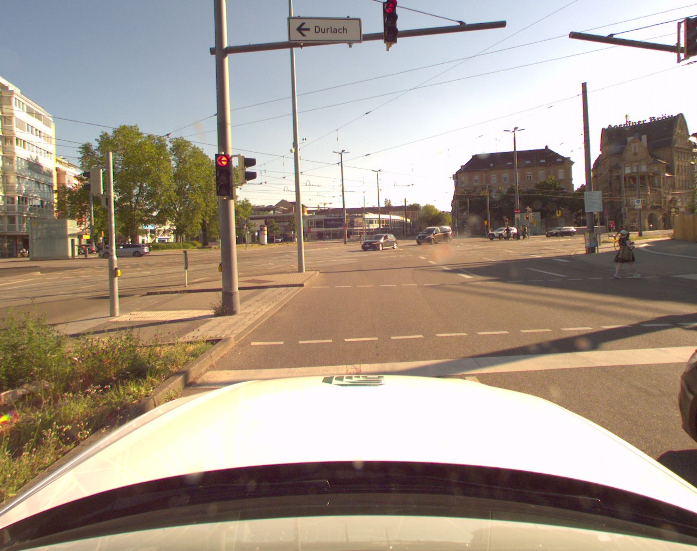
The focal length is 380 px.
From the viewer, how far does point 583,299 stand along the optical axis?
8722 millimetres

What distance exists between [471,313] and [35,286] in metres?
16.4

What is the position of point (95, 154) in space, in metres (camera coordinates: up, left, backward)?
(19.04, 40.17, -58.31)

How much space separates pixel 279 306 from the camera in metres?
8.45

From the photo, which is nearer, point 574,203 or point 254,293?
point 254,293

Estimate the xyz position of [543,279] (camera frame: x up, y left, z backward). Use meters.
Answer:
(-0.09, -6.48, -12.59)

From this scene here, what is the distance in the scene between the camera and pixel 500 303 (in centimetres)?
840

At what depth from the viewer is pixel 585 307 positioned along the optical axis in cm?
773

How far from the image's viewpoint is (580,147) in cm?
2276

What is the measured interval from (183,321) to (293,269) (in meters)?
10.4

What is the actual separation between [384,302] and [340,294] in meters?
1.69

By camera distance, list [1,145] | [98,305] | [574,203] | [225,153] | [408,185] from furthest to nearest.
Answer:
[574,203] > [1,145] > [408,185] > [98,305] > [225,153]

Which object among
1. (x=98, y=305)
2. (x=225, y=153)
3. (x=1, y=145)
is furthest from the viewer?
(x=1, y=145)

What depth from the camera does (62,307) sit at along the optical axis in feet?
32.0

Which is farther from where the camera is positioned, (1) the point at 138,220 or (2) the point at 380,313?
(1) the point at 138,220

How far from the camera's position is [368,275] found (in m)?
14.5

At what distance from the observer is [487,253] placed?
25.5 m

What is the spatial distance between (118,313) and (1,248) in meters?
59.5

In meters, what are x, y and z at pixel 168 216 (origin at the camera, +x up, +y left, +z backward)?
(9.88, 30.06, -62.54)

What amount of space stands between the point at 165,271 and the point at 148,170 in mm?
42276

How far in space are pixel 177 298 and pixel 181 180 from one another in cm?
6082

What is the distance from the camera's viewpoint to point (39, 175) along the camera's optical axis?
187 ft
